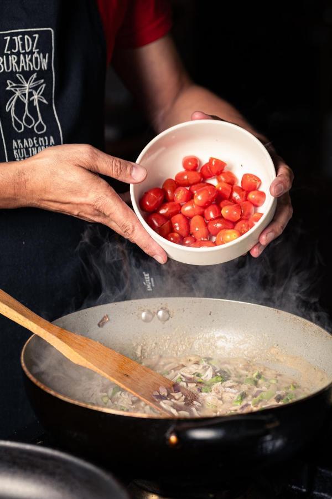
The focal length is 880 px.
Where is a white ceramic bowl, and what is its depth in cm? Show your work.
Pixel: (205, 147)
Opposite edges: (193, 121), (224, 260)
Span in the image = √((224 − 193)² + (260 − 121)²) = 142 px
True span ≈ 14.5 cm
Distance = focal length × true span ÷ span in the image = 880 × 14.5 ÷ 142 = 89.9 cm
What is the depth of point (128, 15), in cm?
110.1
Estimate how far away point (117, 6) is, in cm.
104.3
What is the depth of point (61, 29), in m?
0.979
